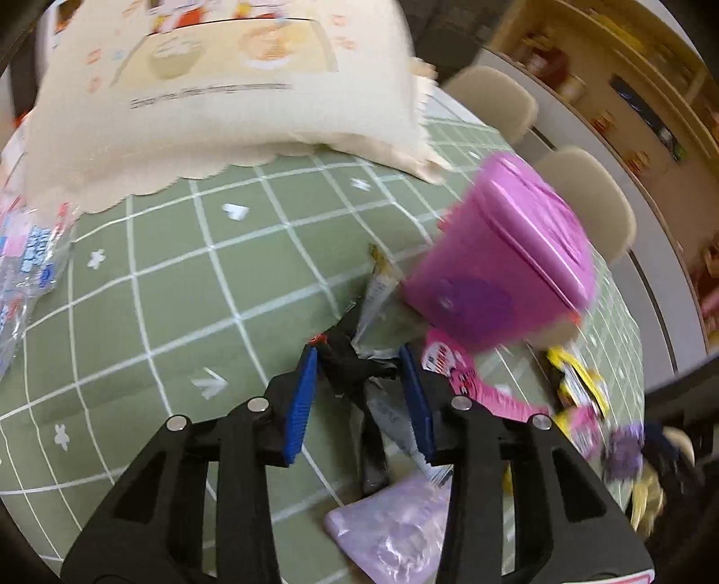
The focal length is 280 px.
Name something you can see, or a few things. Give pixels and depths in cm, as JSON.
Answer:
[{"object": "green checked tablecloth", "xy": [179, 292], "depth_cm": 12.7}, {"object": "crumpled black-and-silver wrapper", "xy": [359, 368], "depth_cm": 11.2}, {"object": "pink mini bin", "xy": [499, 260], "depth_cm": 11.1}]

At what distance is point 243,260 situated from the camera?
14.9 centimetres

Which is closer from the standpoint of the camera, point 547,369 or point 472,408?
point 472,408

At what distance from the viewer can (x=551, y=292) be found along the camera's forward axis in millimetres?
103

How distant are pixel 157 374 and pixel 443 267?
0.509 feet

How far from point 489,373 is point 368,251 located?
0.387 feet

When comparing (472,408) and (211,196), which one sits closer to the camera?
(472,408)

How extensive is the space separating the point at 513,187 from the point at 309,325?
12.3 centimetres

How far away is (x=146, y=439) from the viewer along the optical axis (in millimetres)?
86

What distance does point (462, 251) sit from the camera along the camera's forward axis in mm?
122

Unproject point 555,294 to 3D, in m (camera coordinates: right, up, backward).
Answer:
(0.091, -0.003, -0.102)

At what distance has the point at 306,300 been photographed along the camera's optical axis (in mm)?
151

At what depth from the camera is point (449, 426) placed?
0.229 ft

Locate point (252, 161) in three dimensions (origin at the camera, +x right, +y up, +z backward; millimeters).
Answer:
(-81, 98, -187)

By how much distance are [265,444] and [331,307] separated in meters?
0.096

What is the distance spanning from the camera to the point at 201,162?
16.2cm

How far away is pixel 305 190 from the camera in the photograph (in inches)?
7.56

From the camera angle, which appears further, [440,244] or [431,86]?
[431,86]
